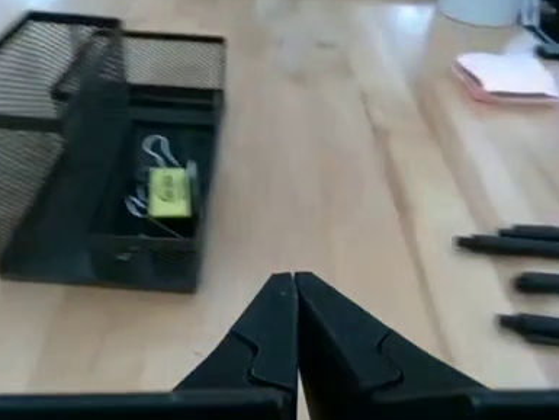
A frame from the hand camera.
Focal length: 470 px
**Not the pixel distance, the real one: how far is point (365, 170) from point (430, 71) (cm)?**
About 18.9 centimeters

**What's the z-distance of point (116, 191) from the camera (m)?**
About 0.273 meters

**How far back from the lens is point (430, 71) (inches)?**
About 18.4 inches

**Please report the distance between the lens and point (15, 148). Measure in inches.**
About 7.4 inches

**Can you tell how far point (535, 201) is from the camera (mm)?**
About 333 millimeters

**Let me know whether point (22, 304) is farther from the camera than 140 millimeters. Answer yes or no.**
Yes

